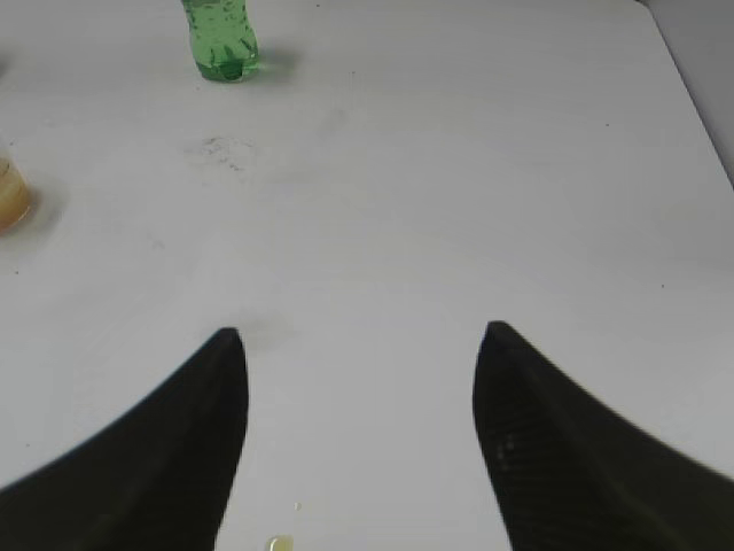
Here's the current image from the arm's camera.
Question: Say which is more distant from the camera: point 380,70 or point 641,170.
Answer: Point 380,70.

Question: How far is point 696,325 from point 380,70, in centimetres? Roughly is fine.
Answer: 35 cm.

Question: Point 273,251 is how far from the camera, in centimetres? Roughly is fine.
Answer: 41 cm.

